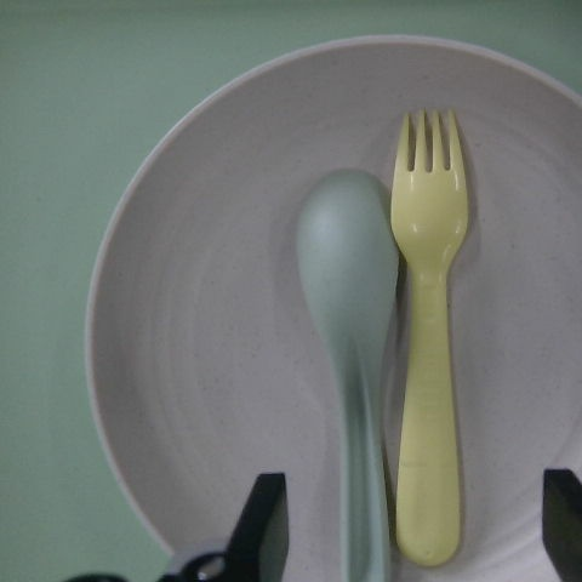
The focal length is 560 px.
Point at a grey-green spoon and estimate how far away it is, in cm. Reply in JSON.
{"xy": [351, 303], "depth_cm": 19.5}
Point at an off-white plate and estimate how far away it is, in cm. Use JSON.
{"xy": [575, 314], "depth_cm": 20.3}
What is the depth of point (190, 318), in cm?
20.4
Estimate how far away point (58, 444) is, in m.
0.213
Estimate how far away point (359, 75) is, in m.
0.190
